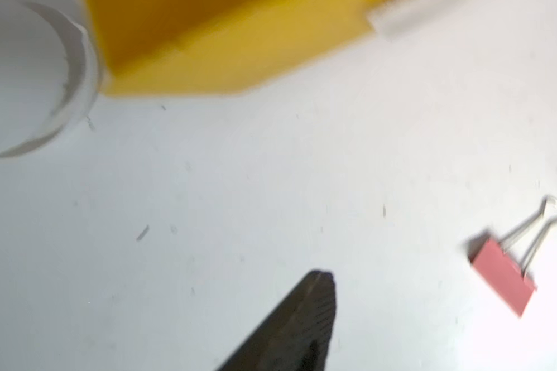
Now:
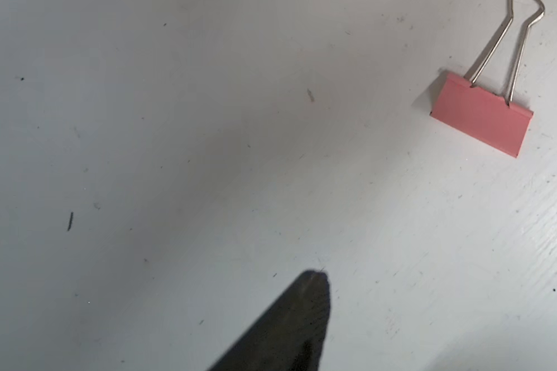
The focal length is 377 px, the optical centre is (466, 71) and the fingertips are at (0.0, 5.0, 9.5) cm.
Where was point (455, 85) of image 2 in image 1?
[491, 246]
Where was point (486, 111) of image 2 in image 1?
[505, 274]
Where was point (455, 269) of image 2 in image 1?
out of view
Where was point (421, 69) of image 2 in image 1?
[469, 225]
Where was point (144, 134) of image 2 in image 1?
[242, 190]
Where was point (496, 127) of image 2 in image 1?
[509, 288]
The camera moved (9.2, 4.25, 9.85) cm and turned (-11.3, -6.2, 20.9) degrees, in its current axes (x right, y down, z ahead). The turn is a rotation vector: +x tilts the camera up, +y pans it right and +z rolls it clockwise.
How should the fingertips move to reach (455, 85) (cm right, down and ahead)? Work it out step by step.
Match in image 1: (491, 246)
Lens distortion: small
Without the rotation = (491, 246) rotated by (11.3, 6.2, -20.9) degrees = (574, 140)
Shift in x = 574 - 455 = 119 px
Pixels from centre = 574 - 466 = 108 px
Depth = (focal length * move right - pixels from centre * move ahead) / shift = (377 * 9.2 - 108 * 9.85) / 119 = (3468.4 - 1063.8) / 119 = 2404.6 / 119 = 20.2 cm
Right of the camera = (x - centre x) * depth / focal length = (455 - 466) * 20.2 / 377 = -0.6 cm
Down from the camera = (y - centre y) * depth / focal length = (85 - 71) * 20.2 / 377 = 0.8 cm
Offset = (right, down, depth) - fingertips = (-0.6, 0.8, 20.2) - (0.0, 5.0, 9.5) = (-0.6, -4.2, 10.7) cm
Between the fingers? no
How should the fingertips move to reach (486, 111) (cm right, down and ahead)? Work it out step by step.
Match in image 1: (505, 274)
Lens distortion: small
Without the rotation = (505, 274) rotated by (11.3, 6.2, -20.9) degrees = (595, 159)
Shift in x = 595 - 486 = 109 px
Pixels from centre = 595 - 466 = 129 px
Depth = (focal length * move right - pixels from centre * move ahead) / shift = (377 * 9.2 - 129 * 9.85) / 109 = (3468.4 - 1270.65) / 109 = 2197.75 / 109 = 20.2 cm
Right of the camera = (x - centre x) * depth / focal length = (486 - 466) * 20.2 / 377 = 1.1 cm
Down from the camera = (y - centre y) * depth / focal length = (111 - 71) * 20.2 / 377 = 2.1 cm
Offset = (right, down, depth) - fingertips = (1.1, 2.1, 20.2) - (0.0, 5.0, 9.5) = (1.1, -2.9, 10.7) cm
Between the fingers? no
